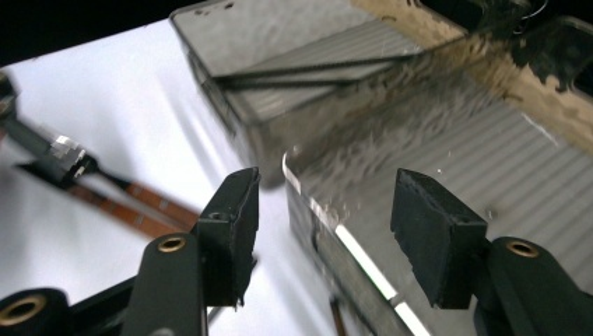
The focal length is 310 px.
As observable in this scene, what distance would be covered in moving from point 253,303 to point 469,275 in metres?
0.149

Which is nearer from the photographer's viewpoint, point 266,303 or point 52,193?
point 266,303

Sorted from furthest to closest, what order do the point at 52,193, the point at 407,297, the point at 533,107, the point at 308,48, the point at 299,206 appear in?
the point at 308,48, the point at 533,107, the point at 52,193, the point at 407,297, the point at 299,206

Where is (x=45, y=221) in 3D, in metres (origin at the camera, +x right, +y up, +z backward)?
(-0.191, -0.041, -0.230)

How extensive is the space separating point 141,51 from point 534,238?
1.378 ft

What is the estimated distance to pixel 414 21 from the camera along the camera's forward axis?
1.136 ft

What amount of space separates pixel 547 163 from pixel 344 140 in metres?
0.178

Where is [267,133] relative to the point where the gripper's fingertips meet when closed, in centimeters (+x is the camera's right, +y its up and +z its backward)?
(-2.6, 2.7, -7.1)

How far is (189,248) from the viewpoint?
65 millimetres

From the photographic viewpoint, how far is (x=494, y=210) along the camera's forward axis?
8.67 inches

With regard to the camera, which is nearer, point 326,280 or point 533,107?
point 326,280

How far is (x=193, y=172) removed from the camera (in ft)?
0.823

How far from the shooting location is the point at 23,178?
25.4 centimetres

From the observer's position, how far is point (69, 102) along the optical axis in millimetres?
308

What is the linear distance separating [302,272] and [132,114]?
0.225 meters

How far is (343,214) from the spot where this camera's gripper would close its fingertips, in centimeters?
11.6

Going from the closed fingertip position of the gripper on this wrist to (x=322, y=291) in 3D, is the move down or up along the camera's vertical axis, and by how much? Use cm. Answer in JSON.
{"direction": "down", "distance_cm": 7.2}

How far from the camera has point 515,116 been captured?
0.900 ft

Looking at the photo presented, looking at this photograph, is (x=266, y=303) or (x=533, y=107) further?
(x=533, y=107)

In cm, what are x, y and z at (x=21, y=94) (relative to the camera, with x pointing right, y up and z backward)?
(-28.9, 7.7, -31.8)

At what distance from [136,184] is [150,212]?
0.029 m

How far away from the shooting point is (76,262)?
0.690 ft

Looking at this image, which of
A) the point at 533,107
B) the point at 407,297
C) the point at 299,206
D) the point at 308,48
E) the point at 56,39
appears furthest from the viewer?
the point at 56,39

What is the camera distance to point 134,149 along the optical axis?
0.268 m

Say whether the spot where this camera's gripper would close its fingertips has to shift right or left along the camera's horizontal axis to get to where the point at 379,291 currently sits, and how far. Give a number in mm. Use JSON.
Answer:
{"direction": "right", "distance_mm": 24}

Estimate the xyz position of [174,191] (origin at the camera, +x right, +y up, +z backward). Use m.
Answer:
(-0.097, -0.018, -0.242)

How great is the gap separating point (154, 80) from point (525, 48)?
34.7 centimetres
